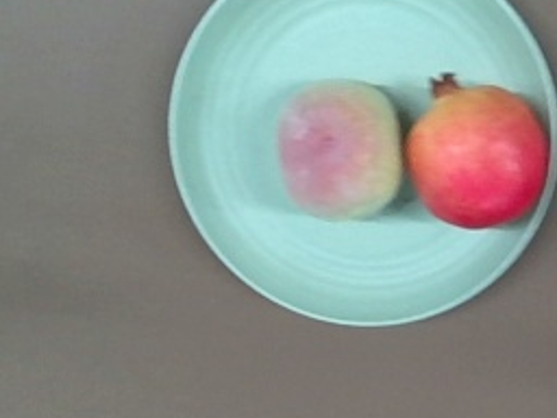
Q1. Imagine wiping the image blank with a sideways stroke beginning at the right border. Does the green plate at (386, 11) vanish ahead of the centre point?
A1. yes

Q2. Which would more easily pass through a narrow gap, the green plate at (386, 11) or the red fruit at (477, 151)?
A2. the red fruit

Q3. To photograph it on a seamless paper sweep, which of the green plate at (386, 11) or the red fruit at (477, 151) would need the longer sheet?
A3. the green plate

